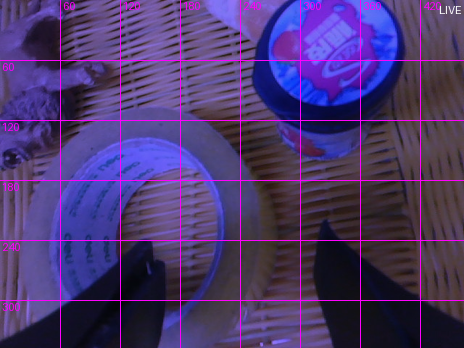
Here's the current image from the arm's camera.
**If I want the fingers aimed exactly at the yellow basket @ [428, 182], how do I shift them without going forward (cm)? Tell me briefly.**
Approximately 8.7 centimeters to the right and 0.6 centimeters up.

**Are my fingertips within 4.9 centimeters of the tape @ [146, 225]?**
no

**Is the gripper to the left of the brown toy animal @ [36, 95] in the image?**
no

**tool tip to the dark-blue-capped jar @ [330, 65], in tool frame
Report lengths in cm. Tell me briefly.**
3.0 centimeters to the right, 6.0 centimeters up and 2.3 centimeters forward, relative to the hand.

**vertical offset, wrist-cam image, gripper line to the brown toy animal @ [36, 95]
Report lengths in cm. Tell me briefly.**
Jog 3.6 centimeters up.

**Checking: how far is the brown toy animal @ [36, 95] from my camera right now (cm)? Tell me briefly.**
About 20.5 centimeters.

